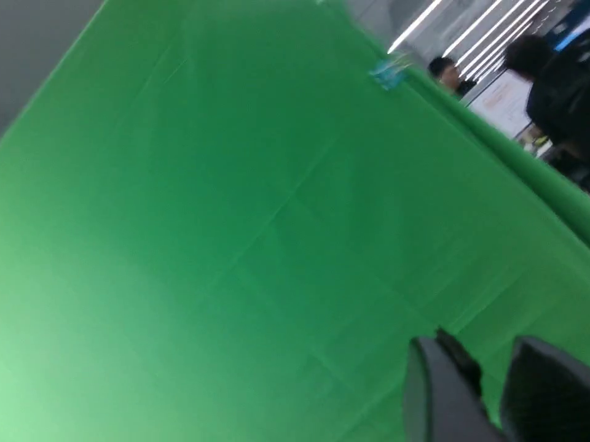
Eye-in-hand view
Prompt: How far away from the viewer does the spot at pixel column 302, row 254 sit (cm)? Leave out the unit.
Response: 64.1

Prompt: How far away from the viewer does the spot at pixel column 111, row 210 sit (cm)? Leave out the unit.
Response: 68.1

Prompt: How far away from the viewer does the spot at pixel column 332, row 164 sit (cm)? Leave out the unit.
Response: 61.7

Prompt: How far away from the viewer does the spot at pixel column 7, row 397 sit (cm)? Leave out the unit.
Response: 75.7

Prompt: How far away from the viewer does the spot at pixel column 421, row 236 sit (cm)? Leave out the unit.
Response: 61.2

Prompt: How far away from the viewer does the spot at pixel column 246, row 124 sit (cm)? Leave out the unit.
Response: 63.0

